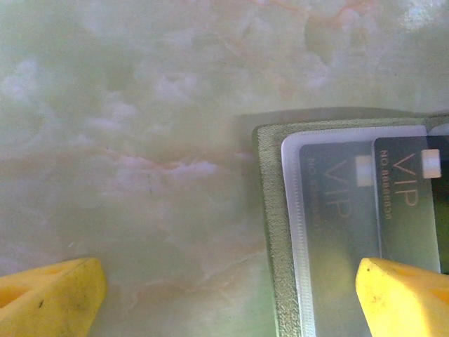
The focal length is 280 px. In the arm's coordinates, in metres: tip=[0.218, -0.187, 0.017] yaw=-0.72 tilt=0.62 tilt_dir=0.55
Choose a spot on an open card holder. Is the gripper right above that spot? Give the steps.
Open card holder: at (269, 210)
Where the gripper would land: (223, 250)
Gap right in the picture ≈ 0.014 m
Gap up in the picture ≈ 0.015 m
Picture right, in the arm's axes = (cos(yaw), sin(yaw)) = (cos(-0.72), sin(-0.72)) = (0.752, -0.659)
Picture up, in the arm's axes = (-sin(yaw), cos(yaw)) = (0.659, 0.752)
Move = gap right × picture right + gap up × picture up = 0.014 × (0.752, -0.659) + 0.015 × (0.659, 0.752) = (0.020, 0.002) m
Goal = tip + move = (0.218, -0.187) + (0.020, 0.002) = (0.238, -0.185) m
Length of the move = √(0.020² + 0.002²) = 0.02010 m
Lined up (within 0.02 m)? 0.02010 ≥ 0.02, so no
